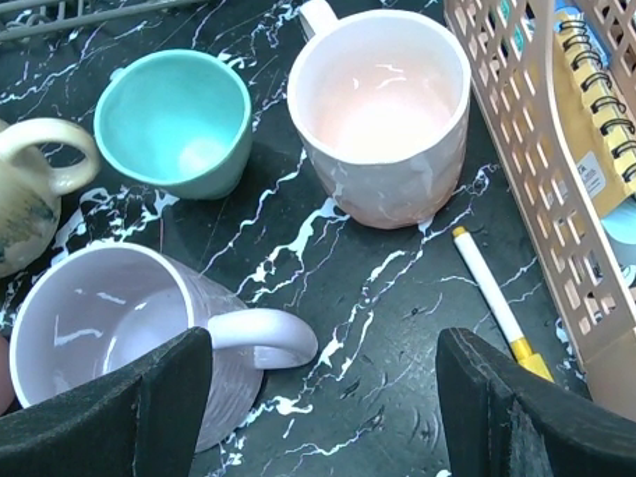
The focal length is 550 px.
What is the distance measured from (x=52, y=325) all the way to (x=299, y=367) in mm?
128

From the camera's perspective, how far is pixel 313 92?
0.927 ft

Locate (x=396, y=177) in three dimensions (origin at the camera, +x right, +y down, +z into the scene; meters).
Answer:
(0.037, -0.029, 0.261)

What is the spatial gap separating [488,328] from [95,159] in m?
0.250

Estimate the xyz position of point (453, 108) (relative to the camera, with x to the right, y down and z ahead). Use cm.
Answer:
(6.6, -6.3, 26.7)

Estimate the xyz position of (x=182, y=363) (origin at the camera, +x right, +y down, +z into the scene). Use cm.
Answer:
(-3.0, 2.7, 12.1)

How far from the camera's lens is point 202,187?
0.318 m

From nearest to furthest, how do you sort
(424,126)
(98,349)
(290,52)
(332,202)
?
(424,126), (98,349), (332,202), (290,52)

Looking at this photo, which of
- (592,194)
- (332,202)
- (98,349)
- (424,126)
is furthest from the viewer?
(332,202)

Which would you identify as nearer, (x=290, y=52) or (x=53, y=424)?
(x=53, y=424)

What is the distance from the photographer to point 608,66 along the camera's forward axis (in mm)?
332

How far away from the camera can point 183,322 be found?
1.095 feet

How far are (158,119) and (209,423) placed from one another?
0.637 ft

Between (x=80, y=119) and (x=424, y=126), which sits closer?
(x=424, y=126)

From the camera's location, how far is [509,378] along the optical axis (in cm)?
9.9

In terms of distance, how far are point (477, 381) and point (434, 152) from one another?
0.164 metres

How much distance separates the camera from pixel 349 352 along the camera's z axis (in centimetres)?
30.7

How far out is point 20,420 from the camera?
0.082 m

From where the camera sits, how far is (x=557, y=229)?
0.875ft

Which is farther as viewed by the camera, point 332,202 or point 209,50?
point 209,50

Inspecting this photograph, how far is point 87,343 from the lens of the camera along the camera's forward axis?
0.298 meters

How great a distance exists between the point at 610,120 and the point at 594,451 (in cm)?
22.5

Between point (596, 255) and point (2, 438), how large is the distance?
0.219 metres
